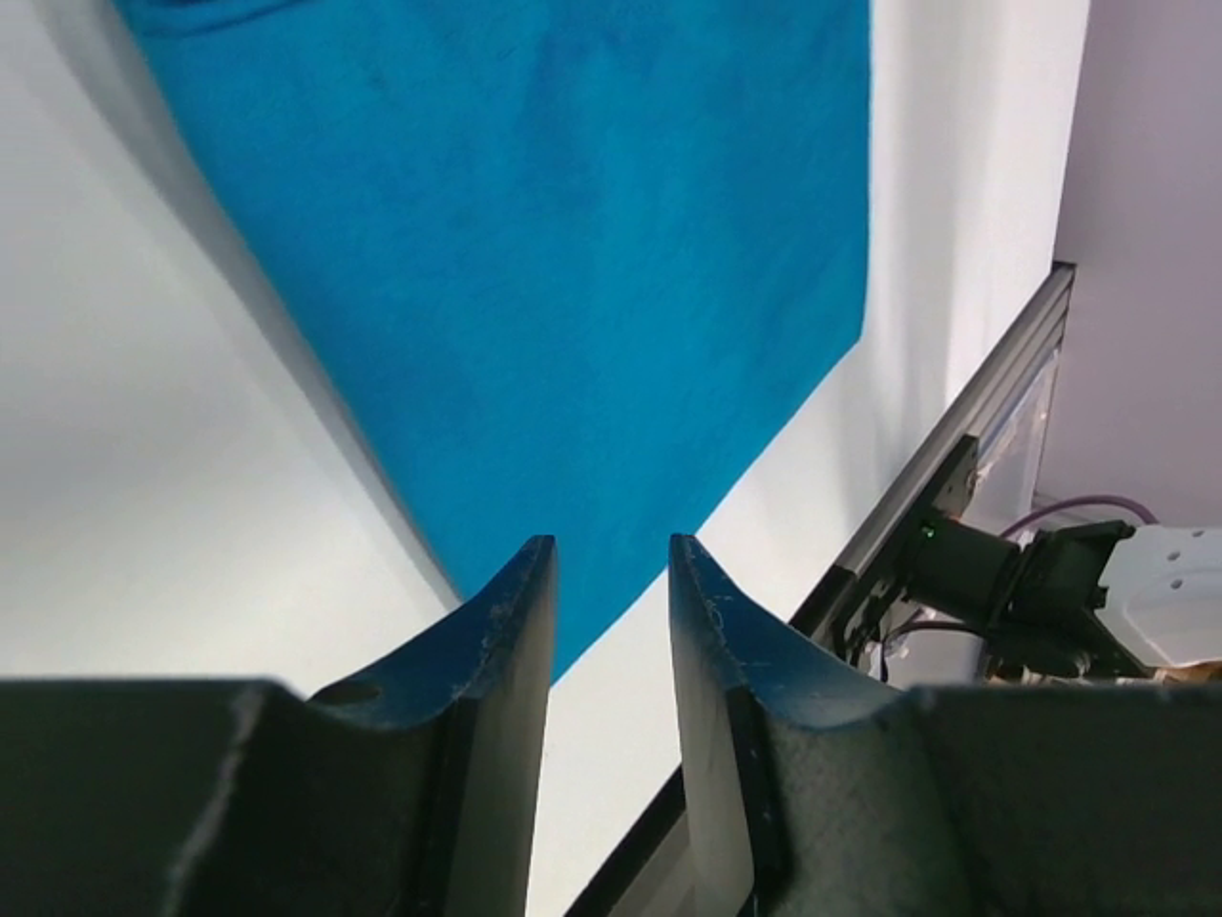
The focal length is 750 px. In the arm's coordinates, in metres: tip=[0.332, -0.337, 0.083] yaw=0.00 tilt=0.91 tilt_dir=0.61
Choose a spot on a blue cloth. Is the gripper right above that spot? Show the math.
Blue cloth: pixel (573, 249)
Where the gripper would land: (429, 467)
Gap right in the image ≈ 0.049 m
Gap up in the image ≈ 0.049 m
Image right, in the arm's axes = (cos(yaw), sin(yaw)) = (cos(0.00), sin(0.00)) = (1.000, 0.000)
Image up, in the arm's axes = (-sin(yaw), cos(yaw)) = (0.000, 1.000)
Move = gap right * image right + gap up * image up = 0.049 * (1.000, 0.000) + 0.049 * (0.000, 1.000) = (0.049, 0.049) m
New position = tip + move = (0.332, -0.337) + (0.049, 0.049) = (0.381, -0.288) m
Length of the move = sqrt(0.049^2 + 0.049^2) = 0.069 m
Lined up (within 0.02 m)? 0.069 >= 0.02, so no
